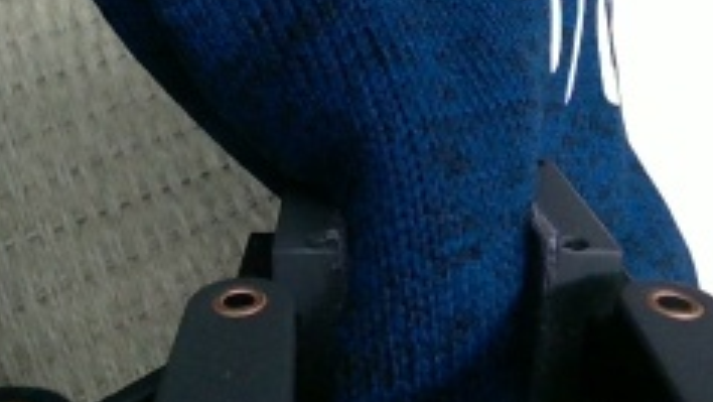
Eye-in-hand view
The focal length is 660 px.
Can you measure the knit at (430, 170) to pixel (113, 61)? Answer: 30 centimeters
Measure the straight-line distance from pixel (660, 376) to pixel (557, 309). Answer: 2 centimeters
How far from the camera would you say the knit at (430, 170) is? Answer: 8 centimeters
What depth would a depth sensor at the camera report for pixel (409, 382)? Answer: 8 centimeters
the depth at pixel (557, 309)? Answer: 8 centimeters
